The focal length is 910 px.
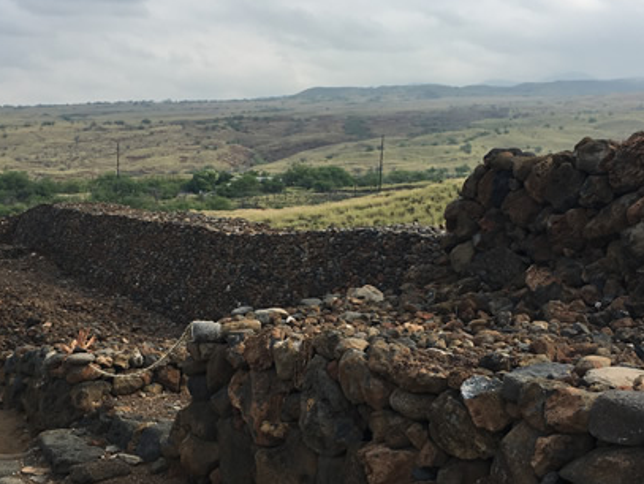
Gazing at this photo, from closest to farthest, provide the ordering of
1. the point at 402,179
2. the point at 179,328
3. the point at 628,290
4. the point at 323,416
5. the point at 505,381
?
the point at 505,381 < the point at 323,416 < the point at 628,290 < the point at 179,328 < the point at 402,179

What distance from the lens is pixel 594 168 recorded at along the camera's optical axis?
1008 cm

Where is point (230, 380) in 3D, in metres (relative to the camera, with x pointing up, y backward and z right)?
(-1.18, -7.64, -0.78)

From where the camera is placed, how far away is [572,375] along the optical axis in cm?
517

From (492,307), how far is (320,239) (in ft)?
24.9

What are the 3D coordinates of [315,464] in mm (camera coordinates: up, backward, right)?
(-1618, -6518, -47)

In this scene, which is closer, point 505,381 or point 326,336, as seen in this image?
point 505,381

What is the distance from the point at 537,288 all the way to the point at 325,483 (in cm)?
418

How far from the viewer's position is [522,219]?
10638 millimetres

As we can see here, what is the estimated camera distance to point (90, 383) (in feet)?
32.8

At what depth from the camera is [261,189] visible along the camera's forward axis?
68.0m

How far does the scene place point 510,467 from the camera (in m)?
4.89

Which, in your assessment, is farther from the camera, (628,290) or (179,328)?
(179,328)

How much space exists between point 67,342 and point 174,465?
623cm

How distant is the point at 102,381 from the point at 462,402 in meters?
5.88

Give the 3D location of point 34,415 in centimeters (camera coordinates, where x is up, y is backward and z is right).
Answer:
(-204, -1043, -339)

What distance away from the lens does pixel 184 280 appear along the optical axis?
19.0m

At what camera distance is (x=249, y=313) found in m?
9.02

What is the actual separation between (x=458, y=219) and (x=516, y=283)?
1562 millimetres

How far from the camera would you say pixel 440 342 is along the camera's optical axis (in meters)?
6.60

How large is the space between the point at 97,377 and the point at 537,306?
4906 mm

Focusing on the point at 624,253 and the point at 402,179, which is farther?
the point at 402,179

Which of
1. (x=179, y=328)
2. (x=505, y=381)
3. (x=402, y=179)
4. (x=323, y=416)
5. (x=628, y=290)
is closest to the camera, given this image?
(x=505, y=381)
